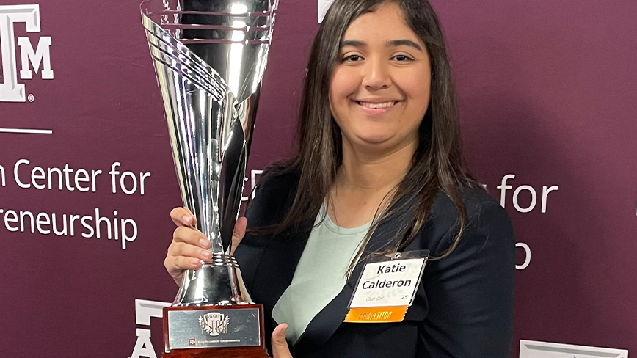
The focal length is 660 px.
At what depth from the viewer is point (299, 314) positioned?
3.38ft

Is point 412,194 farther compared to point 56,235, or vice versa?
point 56,235

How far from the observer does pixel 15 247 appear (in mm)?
1757

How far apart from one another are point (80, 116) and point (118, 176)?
174mm

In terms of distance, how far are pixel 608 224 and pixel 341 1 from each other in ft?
2.18

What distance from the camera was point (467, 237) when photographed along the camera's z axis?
0.94 metres

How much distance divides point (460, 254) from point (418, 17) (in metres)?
0.36

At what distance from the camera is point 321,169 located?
3.77 feet

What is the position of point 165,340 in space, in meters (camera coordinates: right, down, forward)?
(-0.21, 0.22, 0.92)

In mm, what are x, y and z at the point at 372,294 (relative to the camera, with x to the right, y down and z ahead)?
(77, 165, 941)

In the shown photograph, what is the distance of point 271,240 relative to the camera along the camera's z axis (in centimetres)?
111

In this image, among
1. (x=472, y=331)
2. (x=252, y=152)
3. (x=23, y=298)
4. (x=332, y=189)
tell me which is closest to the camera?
(x=472, y=331)

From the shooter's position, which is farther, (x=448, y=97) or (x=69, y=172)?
(x=69, y=172)

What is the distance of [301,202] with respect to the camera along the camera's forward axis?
1.13 m

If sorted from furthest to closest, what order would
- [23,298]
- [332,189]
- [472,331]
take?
[23,298]
[332,189]
[472,331]

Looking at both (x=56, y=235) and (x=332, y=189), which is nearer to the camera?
(x=332, y=189)

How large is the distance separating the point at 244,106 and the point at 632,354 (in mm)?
886

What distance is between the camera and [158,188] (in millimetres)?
1573

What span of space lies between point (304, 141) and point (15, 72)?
2.90 feet

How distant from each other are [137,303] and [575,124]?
1.09 m

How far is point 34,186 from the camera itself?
169 cm

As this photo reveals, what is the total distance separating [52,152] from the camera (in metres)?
1.66

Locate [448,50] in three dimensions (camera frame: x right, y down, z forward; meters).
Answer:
(0.23, -0.23, 1.17)
